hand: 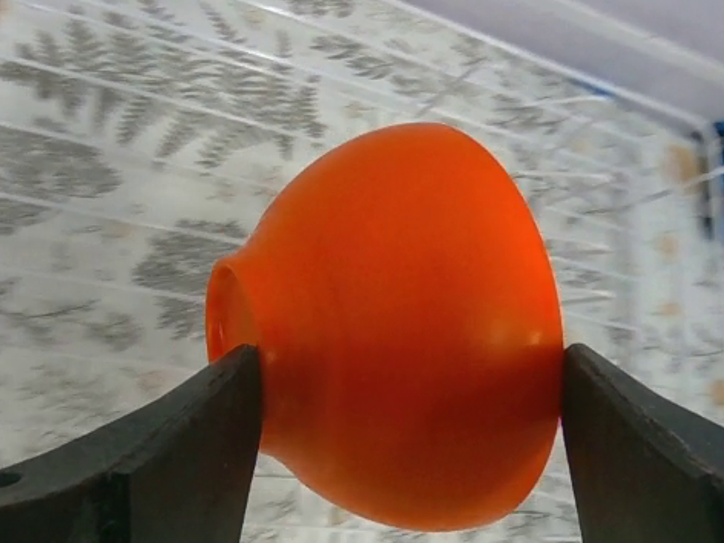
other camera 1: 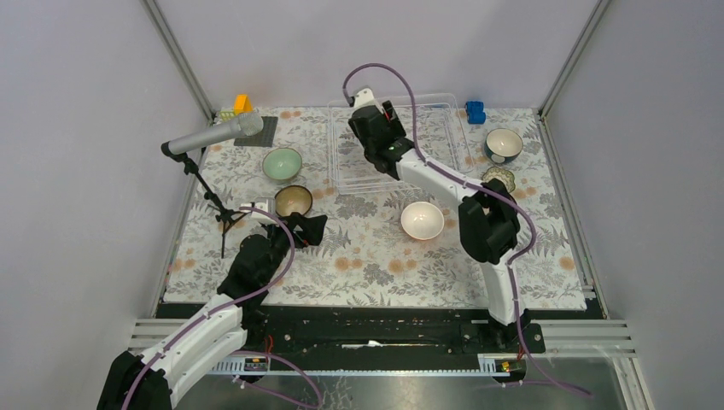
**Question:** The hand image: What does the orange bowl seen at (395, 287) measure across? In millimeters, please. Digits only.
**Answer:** 69

